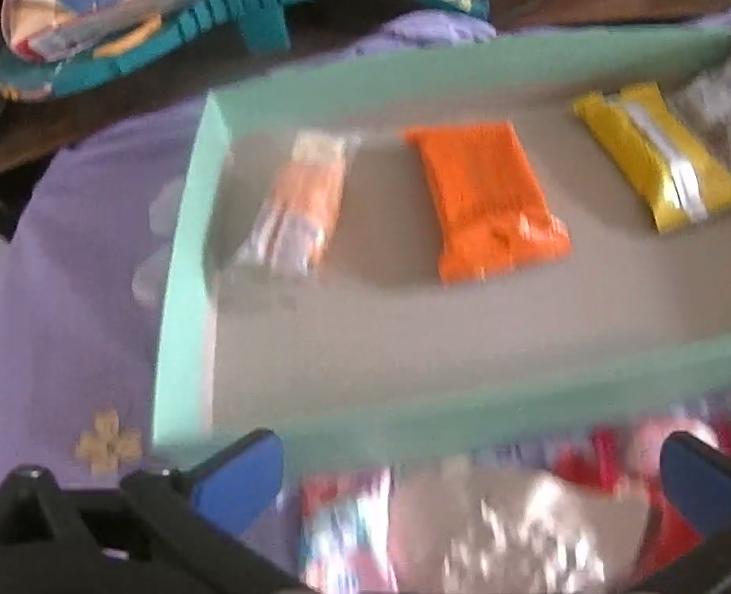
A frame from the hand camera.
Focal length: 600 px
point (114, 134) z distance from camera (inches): 17.5
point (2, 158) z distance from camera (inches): 18.3
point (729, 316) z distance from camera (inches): 10.3
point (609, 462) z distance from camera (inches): 9.0
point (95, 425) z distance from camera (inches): 11.4
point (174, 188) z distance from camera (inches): 15.5
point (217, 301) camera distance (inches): 12.4
